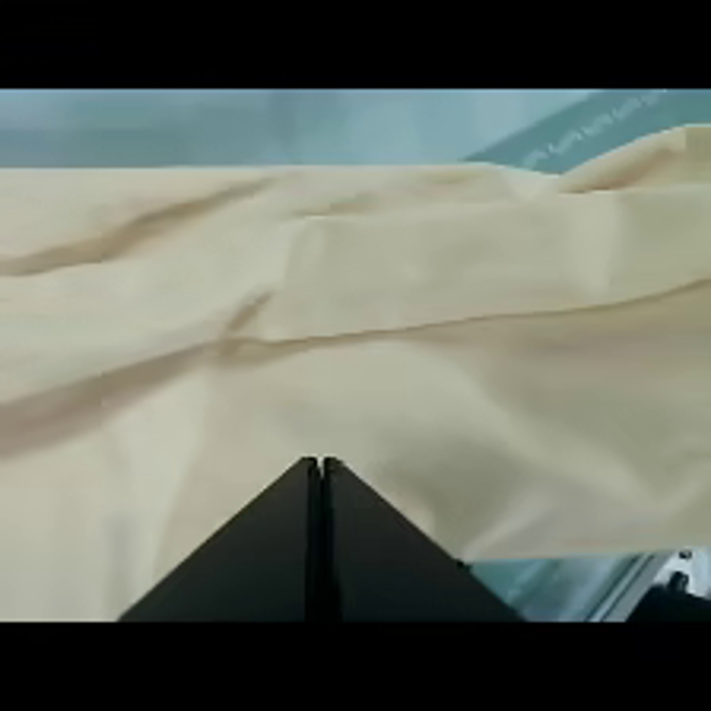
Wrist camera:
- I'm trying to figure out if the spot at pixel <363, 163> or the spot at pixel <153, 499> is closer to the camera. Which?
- the spot at pixel <153, 499>
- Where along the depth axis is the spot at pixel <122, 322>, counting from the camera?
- approximately 0.264m
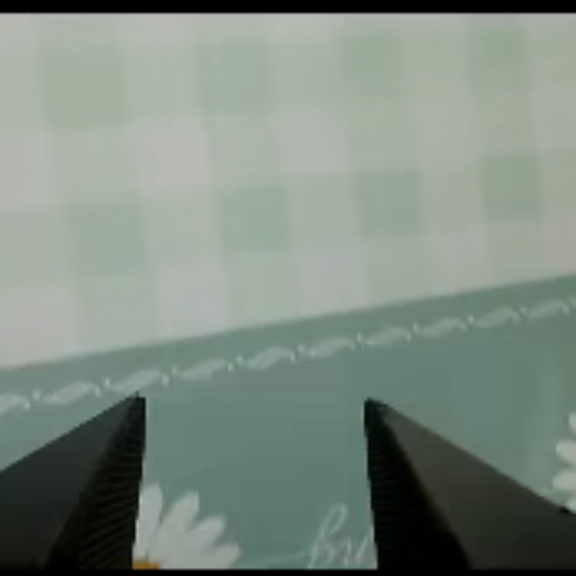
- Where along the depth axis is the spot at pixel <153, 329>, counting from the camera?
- approximately 0.406m
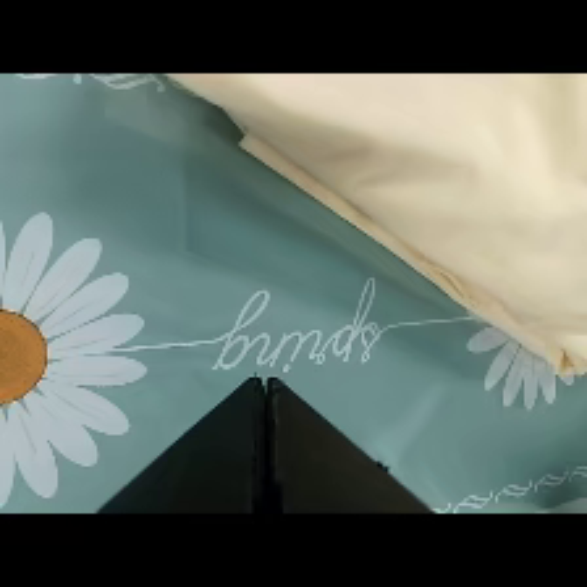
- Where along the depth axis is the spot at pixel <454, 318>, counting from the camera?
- approximately 0.364m
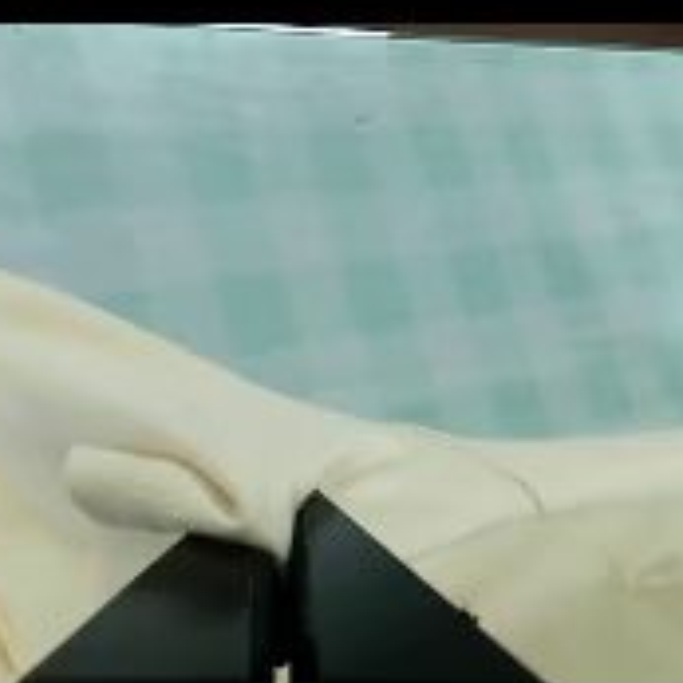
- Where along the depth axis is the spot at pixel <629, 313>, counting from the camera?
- approximately 0.629m
